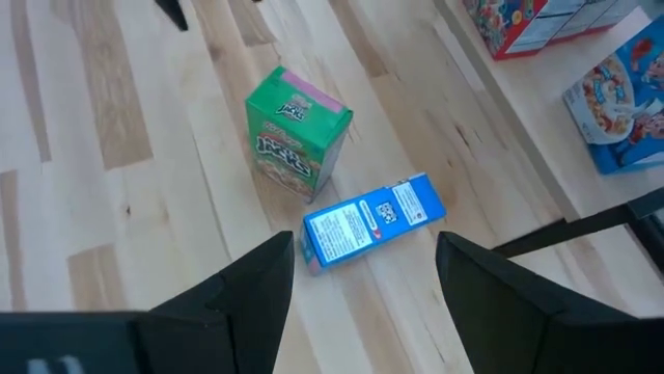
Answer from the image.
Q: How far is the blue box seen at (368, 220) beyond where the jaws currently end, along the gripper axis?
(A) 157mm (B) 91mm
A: A
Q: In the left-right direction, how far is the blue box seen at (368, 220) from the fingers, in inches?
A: 0.7in right
